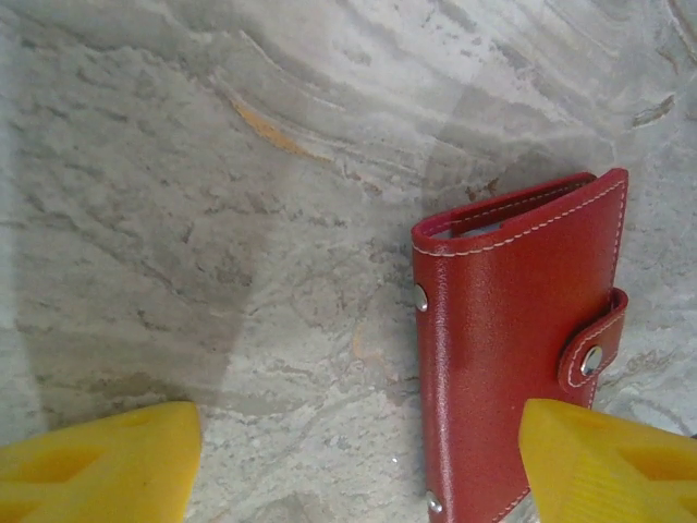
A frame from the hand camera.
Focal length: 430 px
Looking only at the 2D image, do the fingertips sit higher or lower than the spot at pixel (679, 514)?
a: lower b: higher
b
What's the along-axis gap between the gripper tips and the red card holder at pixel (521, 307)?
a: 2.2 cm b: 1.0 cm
a
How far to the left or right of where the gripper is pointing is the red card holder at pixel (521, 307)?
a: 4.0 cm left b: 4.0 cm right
b
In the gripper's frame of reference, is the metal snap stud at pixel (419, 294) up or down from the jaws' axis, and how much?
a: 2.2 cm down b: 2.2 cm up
b
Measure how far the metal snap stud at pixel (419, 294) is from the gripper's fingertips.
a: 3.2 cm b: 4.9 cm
a
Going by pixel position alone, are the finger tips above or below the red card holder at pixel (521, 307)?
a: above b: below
b
